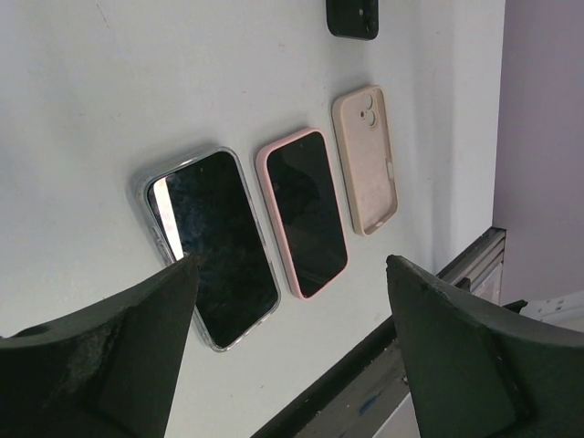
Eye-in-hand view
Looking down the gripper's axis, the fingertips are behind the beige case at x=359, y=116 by 23.4 cm.
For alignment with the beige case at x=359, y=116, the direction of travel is right.
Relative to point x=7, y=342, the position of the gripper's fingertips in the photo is higher.
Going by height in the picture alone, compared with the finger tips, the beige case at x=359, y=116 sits higher.
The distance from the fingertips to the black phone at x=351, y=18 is 26.1 cm.
